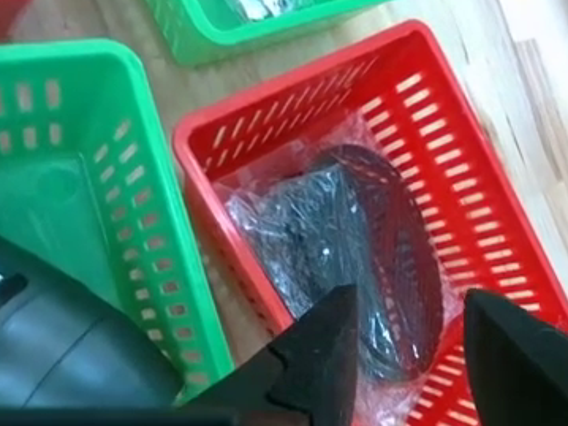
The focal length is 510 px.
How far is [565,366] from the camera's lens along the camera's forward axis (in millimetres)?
63

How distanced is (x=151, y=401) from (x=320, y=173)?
8.9 centimetres

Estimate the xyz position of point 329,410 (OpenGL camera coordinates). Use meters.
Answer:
(0.007, -0.027, -0.070)

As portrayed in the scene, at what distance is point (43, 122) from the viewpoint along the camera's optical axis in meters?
0.17

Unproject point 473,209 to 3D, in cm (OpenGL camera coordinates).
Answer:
(8.2, 0.1, -21.2)

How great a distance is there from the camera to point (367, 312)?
185 millimetres

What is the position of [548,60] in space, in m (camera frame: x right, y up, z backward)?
(0.173, 0.100, -0.312)

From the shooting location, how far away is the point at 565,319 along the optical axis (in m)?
0.20

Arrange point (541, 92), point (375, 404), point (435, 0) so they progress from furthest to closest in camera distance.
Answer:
point (541, 92)
point (435, 0)
point (375, 404)

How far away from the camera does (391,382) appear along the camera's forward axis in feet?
0.61

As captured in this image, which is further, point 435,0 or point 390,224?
point 435,0

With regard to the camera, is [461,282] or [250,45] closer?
[250,45]

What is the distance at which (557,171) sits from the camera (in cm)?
29.8

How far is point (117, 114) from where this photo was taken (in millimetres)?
157

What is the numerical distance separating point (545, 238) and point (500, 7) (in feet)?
0.48

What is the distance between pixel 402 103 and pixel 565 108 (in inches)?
6.53

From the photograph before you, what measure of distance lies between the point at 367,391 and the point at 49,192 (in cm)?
13.0

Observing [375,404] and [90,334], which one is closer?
[90,334]

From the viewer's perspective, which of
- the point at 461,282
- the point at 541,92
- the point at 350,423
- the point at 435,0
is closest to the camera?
the point at 350,423

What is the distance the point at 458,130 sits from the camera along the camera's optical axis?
20.1cm

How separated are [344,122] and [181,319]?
0.11m

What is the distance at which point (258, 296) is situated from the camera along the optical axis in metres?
0.16

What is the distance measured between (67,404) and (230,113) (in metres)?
0.09
